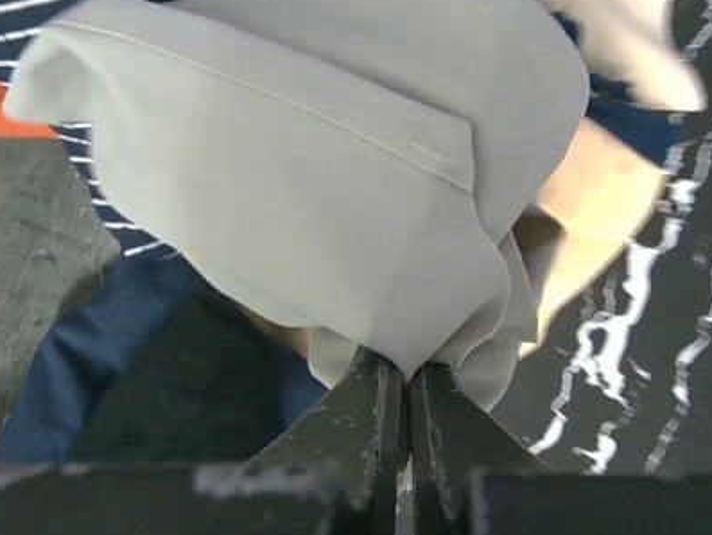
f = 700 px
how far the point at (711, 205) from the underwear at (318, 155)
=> 197 mm.
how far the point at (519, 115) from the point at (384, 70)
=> 26 mm.
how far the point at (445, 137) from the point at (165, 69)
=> 48 mm.
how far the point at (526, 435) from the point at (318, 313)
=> 181 mm.
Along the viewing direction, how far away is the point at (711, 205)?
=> 255 mm.
